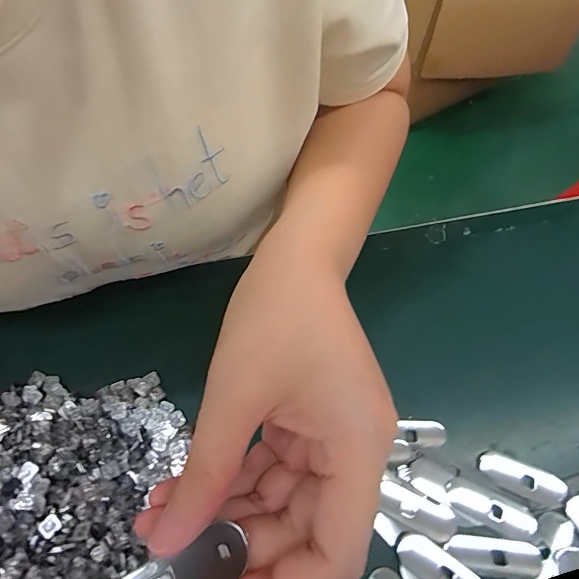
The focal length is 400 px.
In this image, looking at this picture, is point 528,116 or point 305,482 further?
point 528,116

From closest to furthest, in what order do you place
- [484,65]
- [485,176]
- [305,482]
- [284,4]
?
[305,482]
[284,4]
[484,65]
[485,176]

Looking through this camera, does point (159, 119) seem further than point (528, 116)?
No

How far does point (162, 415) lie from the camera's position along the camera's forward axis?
0.879ft

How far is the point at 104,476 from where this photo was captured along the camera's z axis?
247mm

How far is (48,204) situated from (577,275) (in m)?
0.357

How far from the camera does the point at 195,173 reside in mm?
198

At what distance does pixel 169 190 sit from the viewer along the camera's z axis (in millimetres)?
197

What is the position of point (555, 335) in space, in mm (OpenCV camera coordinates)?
(193, 34, 299)

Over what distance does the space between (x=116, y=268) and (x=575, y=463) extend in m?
0.314

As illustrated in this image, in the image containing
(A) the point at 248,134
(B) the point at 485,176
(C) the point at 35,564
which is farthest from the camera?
(B) the point at 485,176

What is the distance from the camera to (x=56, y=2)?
0.141 m

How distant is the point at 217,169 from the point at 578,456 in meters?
0.281

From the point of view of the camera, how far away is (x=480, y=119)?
1329 mm

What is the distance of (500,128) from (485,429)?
132.9cm

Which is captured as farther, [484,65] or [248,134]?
[484,65]

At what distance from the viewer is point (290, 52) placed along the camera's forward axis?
19.0 cm

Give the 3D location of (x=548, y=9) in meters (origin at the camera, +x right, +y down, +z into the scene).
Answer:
(0.627, -0.677, 0.994)

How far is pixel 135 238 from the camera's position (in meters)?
0.219

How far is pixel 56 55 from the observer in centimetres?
15.1

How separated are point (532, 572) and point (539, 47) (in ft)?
3.990

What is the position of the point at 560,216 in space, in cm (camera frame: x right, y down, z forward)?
(21.8, -5.9, 33.1)

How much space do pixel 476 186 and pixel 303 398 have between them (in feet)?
4.445
